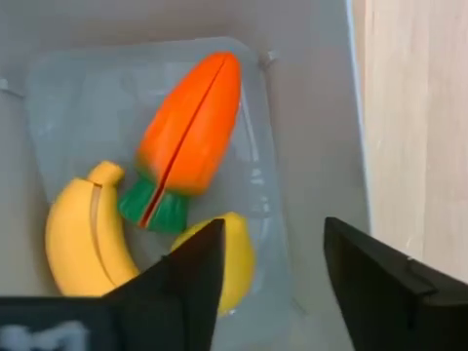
- Seen from in front of a backlit sign showing this photo, does the round yellow fruit at column 237, row 258 appear to the left or right of the yellow banana at column 86, row 243?
- right
- To tow the yellow banana at column 86, row 243 over to the round yellow fruit at column 237, row 258, which way should the robot drag it, left or right?
- right
- Sliding a ruler held flat across the picture from its top edge downward, which of the orange carrot at column 189, row 127 or the round yellow fruit at column 237, row 258 does the ruler reach first?
- the orange carrot
